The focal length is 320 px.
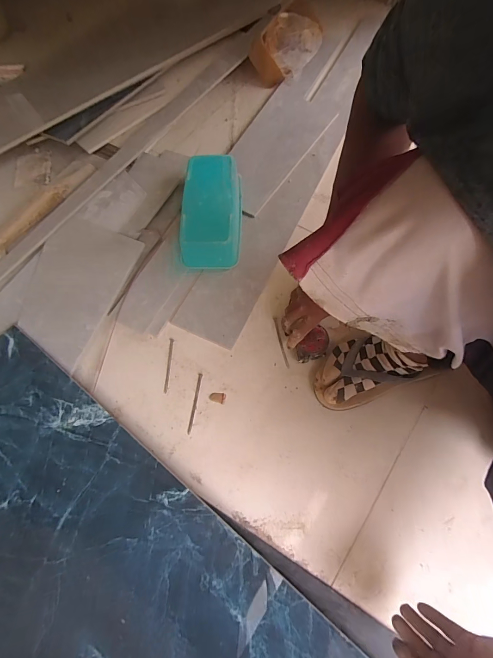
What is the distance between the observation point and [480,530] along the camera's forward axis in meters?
0.50

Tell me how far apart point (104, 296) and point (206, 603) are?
0.55m

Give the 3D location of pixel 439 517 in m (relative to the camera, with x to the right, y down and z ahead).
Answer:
(0.308, 0.301, 0.518)

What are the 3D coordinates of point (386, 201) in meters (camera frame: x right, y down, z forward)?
(0.081, -0.074, 0.188)

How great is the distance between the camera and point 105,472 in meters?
0.52

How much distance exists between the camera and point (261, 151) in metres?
0.82

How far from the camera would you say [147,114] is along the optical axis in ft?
2.86

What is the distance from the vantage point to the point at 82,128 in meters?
0.81

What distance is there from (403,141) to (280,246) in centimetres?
37.7

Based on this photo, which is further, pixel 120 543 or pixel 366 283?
pixel 120 543

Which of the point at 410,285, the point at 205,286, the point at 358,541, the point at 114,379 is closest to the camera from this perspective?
the point at 410,285

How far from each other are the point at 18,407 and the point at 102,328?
0.20m

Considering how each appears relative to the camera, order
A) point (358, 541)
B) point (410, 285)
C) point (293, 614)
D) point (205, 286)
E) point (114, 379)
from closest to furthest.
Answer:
point (410, 285), point (293, 614), point (358, 541), point (114, 379), point (205, 286)

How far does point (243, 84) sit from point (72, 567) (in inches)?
47.04

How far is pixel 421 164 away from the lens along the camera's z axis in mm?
181

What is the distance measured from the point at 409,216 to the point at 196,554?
0.51m

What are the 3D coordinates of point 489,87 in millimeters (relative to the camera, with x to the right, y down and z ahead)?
(116, -116, 155)

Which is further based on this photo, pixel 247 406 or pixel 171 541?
pixel 247 406

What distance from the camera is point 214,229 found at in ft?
2.10

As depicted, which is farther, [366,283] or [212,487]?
[212,487]

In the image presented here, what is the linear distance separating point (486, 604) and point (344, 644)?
0.21m

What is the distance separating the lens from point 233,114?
937 millimetres

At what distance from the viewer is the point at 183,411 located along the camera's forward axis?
0.59 metres
